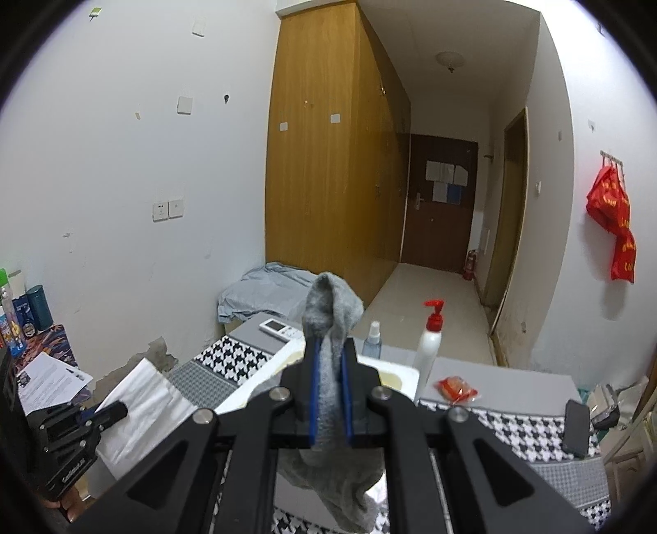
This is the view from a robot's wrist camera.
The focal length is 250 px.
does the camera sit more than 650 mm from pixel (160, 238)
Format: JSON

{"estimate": true}

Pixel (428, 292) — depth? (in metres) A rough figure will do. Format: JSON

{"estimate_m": 2.88}

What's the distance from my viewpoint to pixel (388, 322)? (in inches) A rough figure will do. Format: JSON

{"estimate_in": 87}

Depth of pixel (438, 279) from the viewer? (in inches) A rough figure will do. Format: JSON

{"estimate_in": 131}

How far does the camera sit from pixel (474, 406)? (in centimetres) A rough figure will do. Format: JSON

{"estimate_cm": 39}

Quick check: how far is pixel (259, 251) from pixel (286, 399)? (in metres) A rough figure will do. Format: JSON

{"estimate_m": 1.71}

